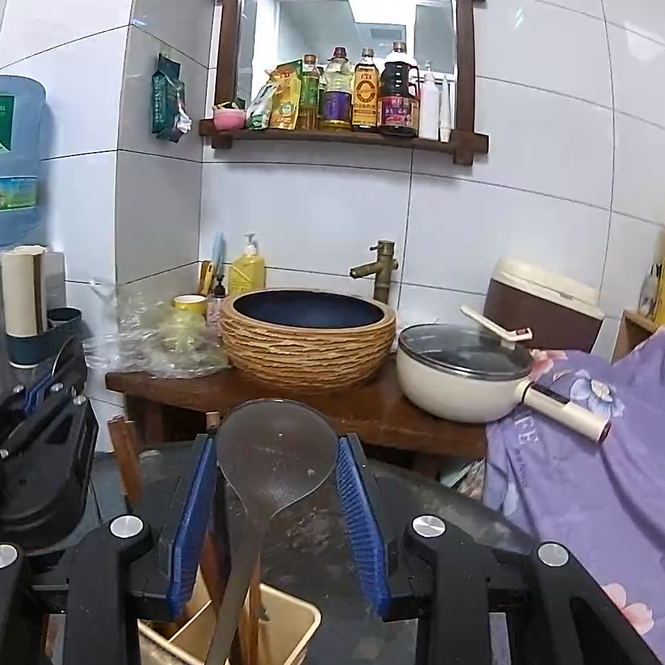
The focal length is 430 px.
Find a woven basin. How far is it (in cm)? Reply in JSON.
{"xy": [296, 339], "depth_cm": 77.3}
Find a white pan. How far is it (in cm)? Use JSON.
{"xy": [461, 373], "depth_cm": 68.3}
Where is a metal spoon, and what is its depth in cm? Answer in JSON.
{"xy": [276, 449], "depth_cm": 12.7}
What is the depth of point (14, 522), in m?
0.117
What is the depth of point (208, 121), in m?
1.069
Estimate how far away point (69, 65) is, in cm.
77.4
